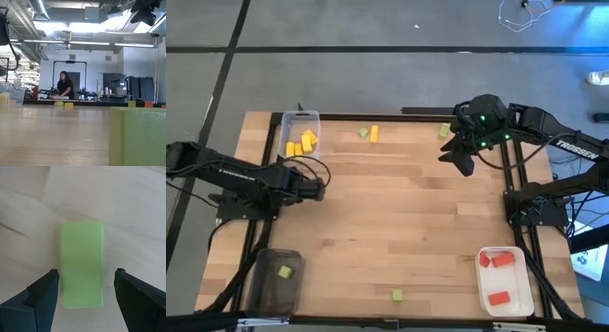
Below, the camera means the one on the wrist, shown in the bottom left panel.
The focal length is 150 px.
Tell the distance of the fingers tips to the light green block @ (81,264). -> approx. 0.012 m
